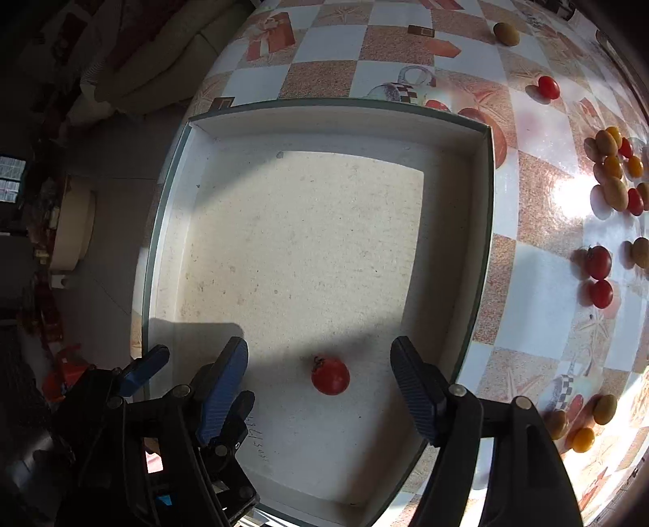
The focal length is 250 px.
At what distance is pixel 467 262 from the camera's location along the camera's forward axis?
118mm

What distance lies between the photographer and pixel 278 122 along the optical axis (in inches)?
5.79

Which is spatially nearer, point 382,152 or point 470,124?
point 470,124

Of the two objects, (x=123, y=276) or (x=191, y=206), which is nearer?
(x=191, y=206)

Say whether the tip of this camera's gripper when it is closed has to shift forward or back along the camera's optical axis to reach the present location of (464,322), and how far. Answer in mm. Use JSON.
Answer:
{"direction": "back", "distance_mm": 26}

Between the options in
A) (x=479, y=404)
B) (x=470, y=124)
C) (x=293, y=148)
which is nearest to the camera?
(x=479, y=404)

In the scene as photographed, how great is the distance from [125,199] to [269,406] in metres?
1.566

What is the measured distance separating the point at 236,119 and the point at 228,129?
0.018m

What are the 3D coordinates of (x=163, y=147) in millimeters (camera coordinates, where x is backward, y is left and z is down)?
(-1011, 825, -692)

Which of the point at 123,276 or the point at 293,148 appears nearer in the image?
the point at 293,148

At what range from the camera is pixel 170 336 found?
0.189m

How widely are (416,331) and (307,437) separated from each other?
107mm

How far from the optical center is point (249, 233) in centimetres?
16.6

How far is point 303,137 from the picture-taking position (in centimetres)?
15.6

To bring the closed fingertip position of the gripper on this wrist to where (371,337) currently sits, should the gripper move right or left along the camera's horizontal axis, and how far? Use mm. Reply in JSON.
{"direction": "right", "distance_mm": 30}

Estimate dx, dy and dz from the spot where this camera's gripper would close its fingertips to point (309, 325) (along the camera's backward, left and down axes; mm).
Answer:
(-22, 6, -7)

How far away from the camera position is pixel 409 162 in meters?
0.135

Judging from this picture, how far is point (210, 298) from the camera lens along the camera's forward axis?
6.91 inches

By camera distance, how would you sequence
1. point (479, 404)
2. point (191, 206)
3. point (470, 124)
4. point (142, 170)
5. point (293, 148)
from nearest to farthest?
point (479, 404)
point (470, 124)
point (293, 148)
point (191, 206)
point (142, 170)

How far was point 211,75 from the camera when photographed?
18.8 cm

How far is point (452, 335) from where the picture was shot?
116 mm

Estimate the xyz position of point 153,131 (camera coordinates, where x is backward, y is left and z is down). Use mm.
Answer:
(-1057, 981, -864)

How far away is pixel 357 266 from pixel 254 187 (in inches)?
3.65

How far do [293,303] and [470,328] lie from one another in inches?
4.05

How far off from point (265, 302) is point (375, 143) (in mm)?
127

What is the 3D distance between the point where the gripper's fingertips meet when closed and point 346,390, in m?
0.041

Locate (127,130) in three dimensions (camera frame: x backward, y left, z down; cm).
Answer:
(-116.5, 137.2, -105.8)
